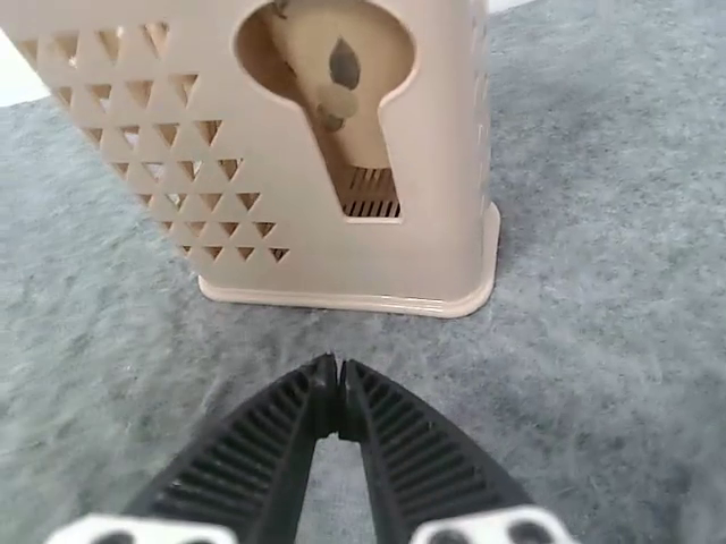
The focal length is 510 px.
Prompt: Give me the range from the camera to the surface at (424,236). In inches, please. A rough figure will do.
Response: About 7 in

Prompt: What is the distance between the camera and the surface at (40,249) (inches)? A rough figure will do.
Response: About 12 in

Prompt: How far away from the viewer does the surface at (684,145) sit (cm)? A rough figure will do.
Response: About 22 cm

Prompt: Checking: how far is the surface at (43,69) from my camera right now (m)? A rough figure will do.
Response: About 0.16 m

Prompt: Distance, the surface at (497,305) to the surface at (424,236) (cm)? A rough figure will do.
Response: About 4 cm

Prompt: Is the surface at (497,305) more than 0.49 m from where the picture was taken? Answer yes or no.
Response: No

